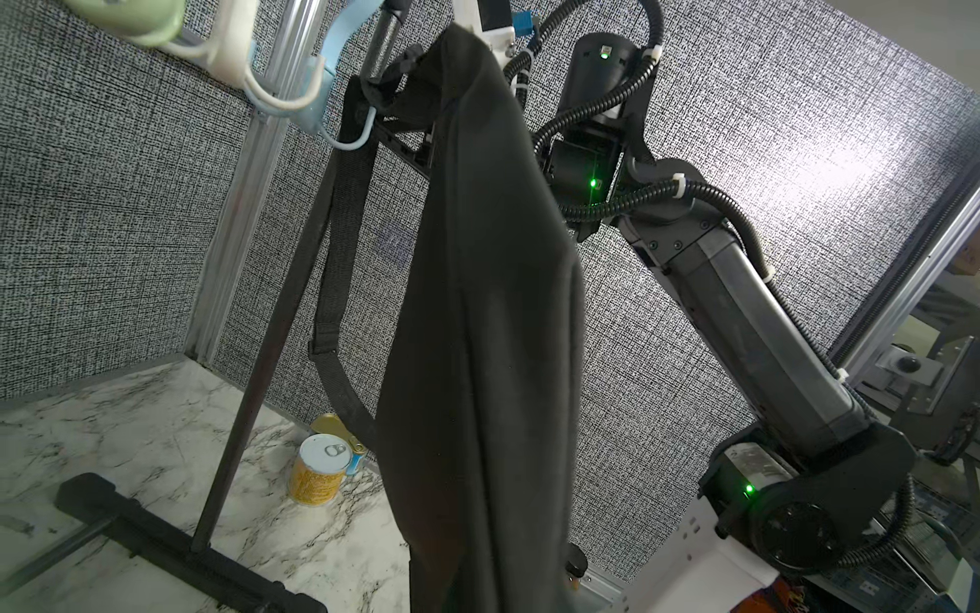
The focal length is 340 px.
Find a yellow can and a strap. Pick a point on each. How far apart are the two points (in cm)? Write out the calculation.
Yellow can: at (318, 469), depth: about 47.5 cm
Strap: at (355, 162), depth: about 26.3 cm
Difference in the image plane: about 34.2 cm
Depth difference = 47.5 - 26.3 = 21.2 cm
Total distance = sqrt(difference in the image plane^2 + depth difference^2) = sqrt(34.2^2 + 21.2^2) = 40.2 cm
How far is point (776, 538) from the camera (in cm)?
23.6
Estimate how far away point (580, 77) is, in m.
0.25
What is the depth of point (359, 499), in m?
0.54
